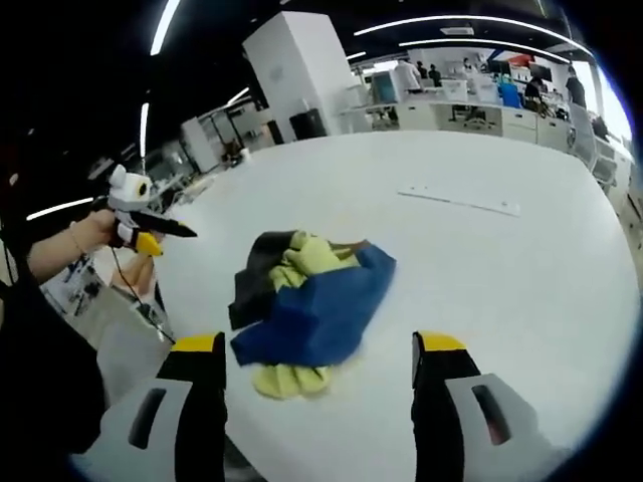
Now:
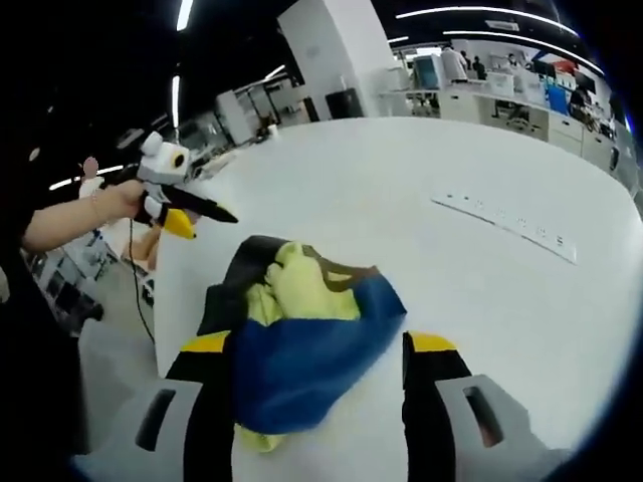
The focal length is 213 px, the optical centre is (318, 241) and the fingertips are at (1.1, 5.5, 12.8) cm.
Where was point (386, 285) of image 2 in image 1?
[377, 250]
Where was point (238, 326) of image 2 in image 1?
[270, 295]
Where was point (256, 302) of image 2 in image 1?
[280, 278]
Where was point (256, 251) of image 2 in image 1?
[271, 241]
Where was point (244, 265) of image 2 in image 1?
[262, 255]
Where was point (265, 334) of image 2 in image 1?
[299, 291]
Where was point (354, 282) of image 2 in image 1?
[353, 251]
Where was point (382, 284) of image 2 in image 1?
[374, 249]
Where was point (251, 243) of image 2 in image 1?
[265, 237]
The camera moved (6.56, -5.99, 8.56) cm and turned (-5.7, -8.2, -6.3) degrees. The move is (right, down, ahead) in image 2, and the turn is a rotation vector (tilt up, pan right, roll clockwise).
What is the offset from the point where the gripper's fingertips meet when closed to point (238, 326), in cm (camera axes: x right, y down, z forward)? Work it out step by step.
Same point in image 1: (270, 295)
Lens distortion: too large to triangulate
Depth by eye ≈ 23.4 cm
Right of the camera ≈ -9.7 cm
Down from the camera ≈ 10.4 cm
Offset = (right, down, depth) - fingertips = (-9.7, 10.4, 23.4) - (1.1, 5.5, 12.8) = (-10.8, 4.9, 10.6) cm
Between the fingers? no
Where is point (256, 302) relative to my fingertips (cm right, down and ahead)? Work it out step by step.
Same point in image 1: (280, 278)
Lens distortion: small
Corrected for the turn = (280, 278) rotated by (5.7, 8.2, 6.3) degrees = (309, 253)
Disparity in x = 309 - 256 = 53 px
Pixels from centre = 309 - 318 = -9 px
Depth = (focal length · move right - pixels from centre · move ahead) / disparity = (213 · 6.56 - (-9) · 8.56) / 53 = (1397.28 - (-77.04)) / 53 = 1474.32 / 53 = 27.8 cm
Right of the camera ≈ -8.5 cm
Down from the camera ≈ 8.5 cm
Offset = (right, down, depth) - fingertips = (-8.5, 8.5, 27.8) - (1.1, 5.5, 12.8) = (-9.6, 3.0, 15.0) cm
Between the fingers? no
